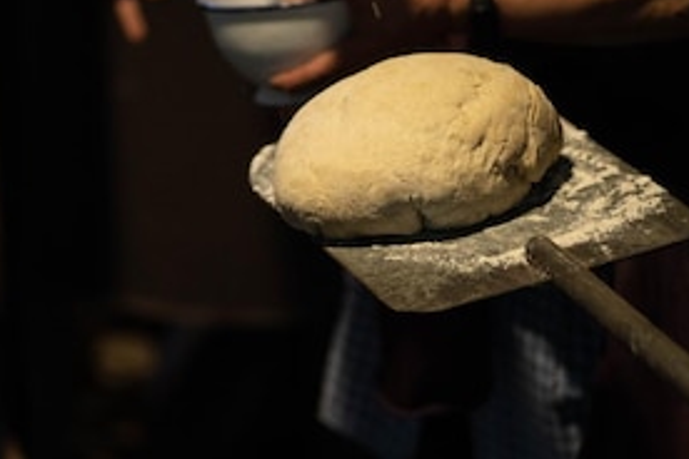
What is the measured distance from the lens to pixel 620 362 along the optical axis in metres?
1.92

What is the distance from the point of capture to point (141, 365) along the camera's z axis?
3.97 metres

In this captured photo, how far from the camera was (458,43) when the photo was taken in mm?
1765

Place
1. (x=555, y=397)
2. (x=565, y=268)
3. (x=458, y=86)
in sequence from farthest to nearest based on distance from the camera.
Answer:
(x=555, y=397) > (x=458, y=86) > (x=565, y=268)

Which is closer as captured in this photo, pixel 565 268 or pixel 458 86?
pixel 565 268

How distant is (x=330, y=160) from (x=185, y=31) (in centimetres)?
126

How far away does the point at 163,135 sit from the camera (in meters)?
3.29

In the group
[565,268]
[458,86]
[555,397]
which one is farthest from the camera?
[555,397]

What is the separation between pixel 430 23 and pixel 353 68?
3.1 inches

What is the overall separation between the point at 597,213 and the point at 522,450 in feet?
1.97

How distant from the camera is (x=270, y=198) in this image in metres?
1.69

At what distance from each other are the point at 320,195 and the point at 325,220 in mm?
20

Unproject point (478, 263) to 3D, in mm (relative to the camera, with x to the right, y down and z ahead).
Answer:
(100, 25, 1489)

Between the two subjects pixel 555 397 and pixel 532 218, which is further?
pixel 555 397

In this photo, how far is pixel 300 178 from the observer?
1606mm

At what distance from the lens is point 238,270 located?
3.28 m

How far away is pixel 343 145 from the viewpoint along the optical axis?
160 cm

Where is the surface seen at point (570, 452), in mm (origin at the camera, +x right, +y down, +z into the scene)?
(229, 226, 2025)

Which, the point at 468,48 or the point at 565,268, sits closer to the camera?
the point at 565,268

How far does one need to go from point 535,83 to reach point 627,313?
0.42 metres

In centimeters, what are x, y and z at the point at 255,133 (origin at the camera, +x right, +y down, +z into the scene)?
(-11, -12, 248)

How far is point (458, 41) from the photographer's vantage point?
1764 mm

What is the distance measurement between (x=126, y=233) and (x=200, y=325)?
0.37 m
